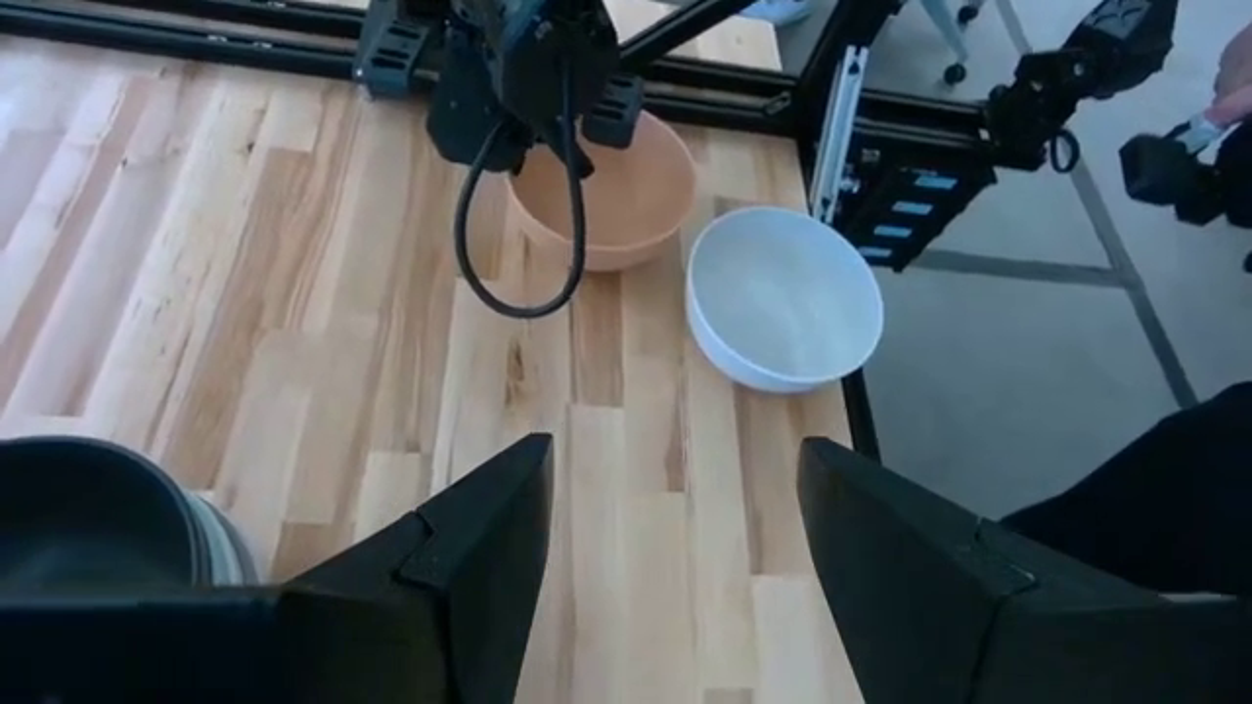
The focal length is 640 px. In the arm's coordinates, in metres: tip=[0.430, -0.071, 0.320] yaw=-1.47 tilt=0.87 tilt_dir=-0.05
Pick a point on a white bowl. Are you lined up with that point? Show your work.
White bowl: pixel (785, 300)
Going straight down, the gripper lands at: (556, 643)
Error right in the image: about 0.169 m
Error up in the image: about 0.255 m
Image right, in the arm's axes = (cos(yaw), sin(yaw)) = (cos(-1.47), sin(-1.47)) = (0.101, -0.995)
Image up, in the arm's axes = (-sin(yaw), cos(yaw)) = (0.995, 0.101)
Move = error right * image right + error up * image up = 0.169 * (0.101, -0.995) + 0.255 * (0.995, 0.101) = (0.271, -0.142) m
Target = tip + move = (0.430, -0.071) + (0.271, -0.142) = (0.701, -0.213) m
Distance to move = sqrt(0.271^2 + (-0.142)^2) = 0.306 m
Lined up (within 0.02 m)? 0.306 >= 0.02, so no
